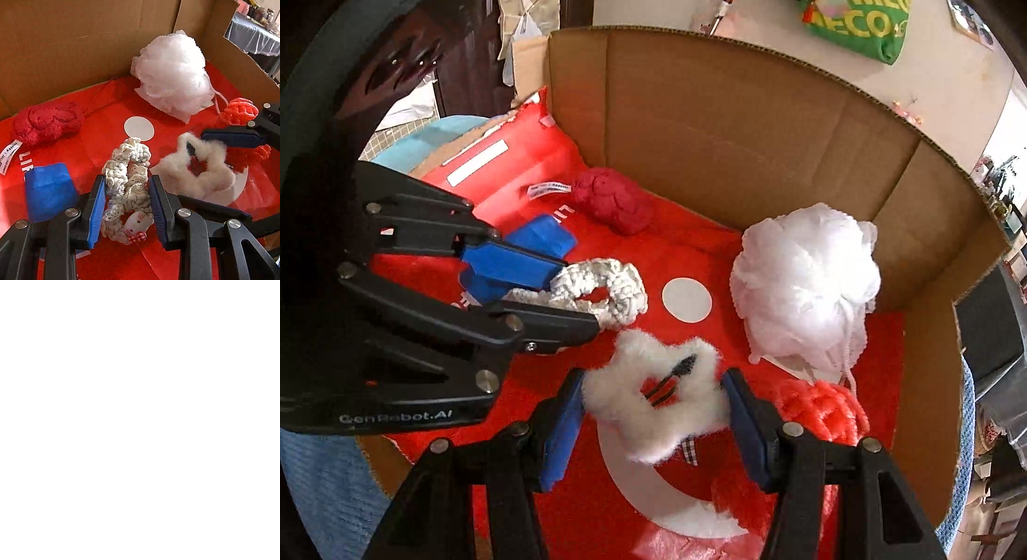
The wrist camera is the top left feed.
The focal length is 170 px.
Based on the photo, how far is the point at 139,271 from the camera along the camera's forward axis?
103mm

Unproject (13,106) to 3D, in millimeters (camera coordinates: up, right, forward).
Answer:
(36, -136, 144)

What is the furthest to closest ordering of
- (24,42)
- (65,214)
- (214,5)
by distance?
(214,5)
(24,42)
(65,214)

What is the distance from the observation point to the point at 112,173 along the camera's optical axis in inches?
4.52

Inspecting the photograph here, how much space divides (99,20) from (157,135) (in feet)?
0.416

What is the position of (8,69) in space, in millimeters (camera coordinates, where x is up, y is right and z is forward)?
(64, -118, 109)

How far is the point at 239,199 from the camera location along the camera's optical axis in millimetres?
150

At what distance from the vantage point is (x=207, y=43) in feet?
0.690

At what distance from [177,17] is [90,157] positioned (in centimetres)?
18.3

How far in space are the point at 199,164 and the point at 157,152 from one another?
0.137ft

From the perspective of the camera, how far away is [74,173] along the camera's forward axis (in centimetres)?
13.6

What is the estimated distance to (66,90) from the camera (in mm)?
173

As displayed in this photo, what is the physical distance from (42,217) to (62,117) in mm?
84

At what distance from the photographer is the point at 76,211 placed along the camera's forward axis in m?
0.076

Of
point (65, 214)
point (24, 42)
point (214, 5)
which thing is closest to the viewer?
point (65, 214)

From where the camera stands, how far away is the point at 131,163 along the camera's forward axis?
131mm

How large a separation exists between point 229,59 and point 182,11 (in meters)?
0.092

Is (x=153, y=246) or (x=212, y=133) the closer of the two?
(x=153, y=246)

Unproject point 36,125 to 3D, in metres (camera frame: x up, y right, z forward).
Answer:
(0.012, -0.086, 0.122)

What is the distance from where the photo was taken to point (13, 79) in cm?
12.1

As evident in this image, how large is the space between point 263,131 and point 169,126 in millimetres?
98

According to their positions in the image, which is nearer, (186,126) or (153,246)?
(153,246)

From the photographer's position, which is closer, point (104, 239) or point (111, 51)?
point (104, 239)
